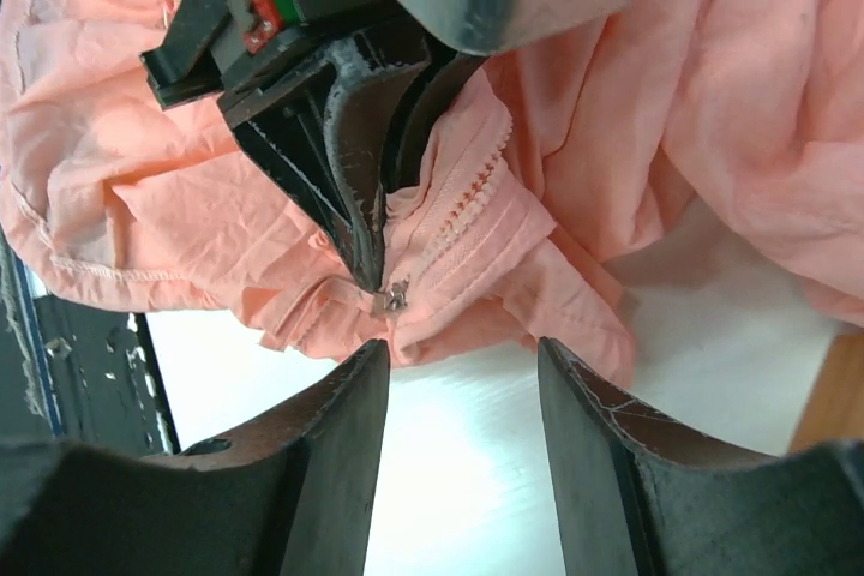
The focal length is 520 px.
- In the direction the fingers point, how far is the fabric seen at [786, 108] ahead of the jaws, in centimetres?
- about 6.0cm
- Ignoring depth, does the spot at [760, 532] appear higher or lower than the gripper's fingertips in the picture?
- lower
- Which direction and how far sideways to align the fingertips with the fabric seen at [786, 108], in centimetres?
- 9.8cm to the right
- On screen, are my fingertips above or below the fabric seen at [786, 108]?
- below
